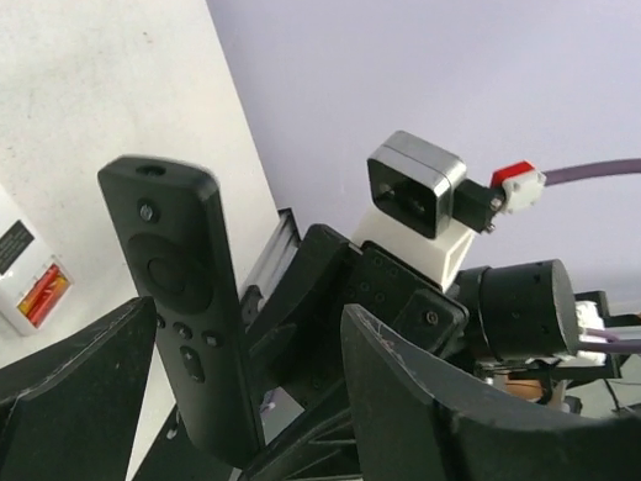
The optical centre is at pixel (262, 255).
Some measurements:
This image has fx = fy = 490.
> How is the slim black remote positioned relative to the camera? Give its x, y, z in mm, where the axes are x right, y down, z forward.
[-27, -15, 132]
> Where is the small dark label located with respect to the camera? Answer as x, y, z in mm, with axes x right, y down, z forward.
[-159, -11, 312]
